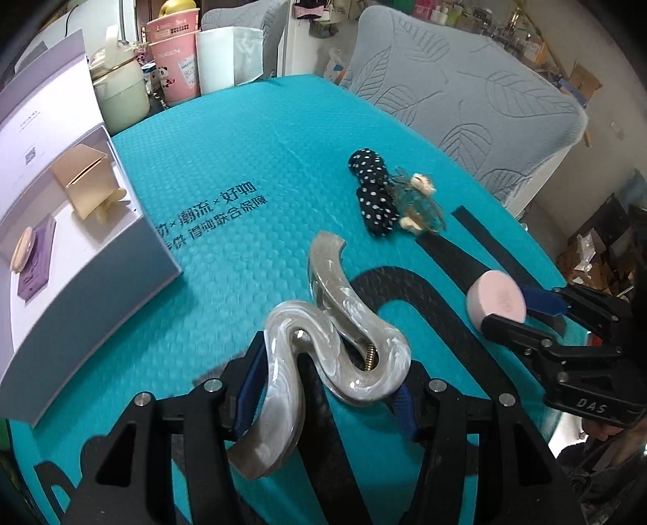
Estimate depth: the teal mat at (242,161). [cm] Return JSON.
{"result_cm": 21.0}

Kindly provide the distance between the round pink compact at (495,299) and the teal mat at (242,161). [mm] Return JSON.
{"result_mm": 242}

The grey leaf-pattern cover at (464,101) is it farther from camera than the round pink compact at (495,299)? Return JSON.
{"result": true}

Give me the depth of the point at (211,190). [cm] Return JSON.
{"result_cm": 18.8}

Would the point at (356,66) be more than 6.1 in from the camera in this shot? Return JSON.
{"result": true}

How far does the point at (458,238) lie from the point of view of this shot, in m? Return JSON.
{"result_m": 0.194}

